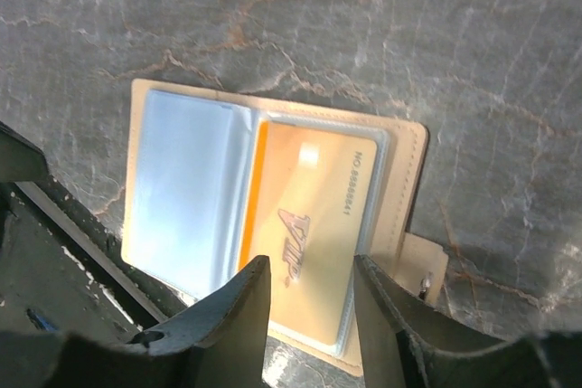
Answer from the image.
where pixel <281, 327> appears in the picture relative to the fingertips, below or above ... Below.
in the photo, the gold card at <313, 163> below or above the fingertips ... Above.
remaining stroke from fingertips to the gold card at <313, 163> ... 3.6 cm.
